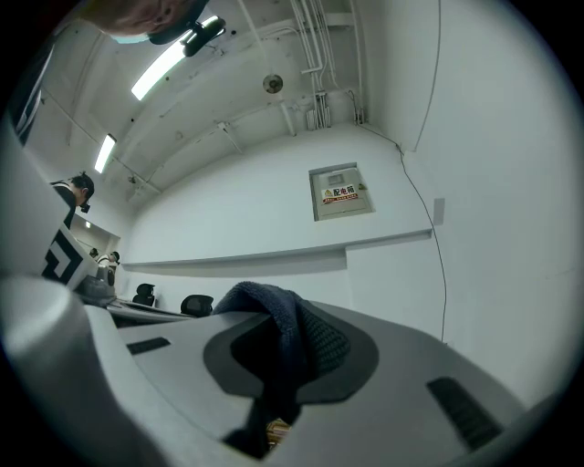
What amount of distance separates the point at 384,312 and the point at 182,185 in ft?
10.735

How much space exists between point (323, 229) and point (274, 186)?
68.8cm

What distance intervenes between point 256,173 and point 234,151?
935 millimetres

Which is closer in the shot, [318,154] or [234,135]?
[318,154]

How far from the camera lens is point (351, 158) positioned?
1.226m

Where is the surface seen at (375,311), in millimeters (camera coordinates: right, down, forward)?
(501, 487, 712)

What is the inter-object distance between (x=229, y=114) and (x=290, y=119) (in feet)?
2.928

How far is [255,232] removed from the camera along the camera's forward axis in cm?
113.2

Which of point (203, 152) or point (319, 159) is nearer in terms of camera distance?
point (319, 159)

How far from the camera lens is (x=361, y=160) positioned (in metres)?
1.178

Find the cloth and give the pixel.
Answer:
[276,322]

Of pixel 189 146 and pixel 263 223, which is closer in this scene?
pixel 263 223

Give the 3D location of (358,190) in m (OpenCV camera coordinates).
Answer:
(0.551, -0.366, 1.099)

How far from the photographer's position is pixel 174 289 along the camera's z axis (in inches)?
52.10

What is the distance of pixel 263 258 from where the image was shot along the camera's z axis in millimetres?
1186

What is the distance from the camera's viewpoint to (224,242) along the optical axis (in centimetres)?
117.7

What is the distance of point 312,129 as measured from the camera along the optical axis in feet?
5.394

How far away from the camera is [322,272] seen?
1.011 metres
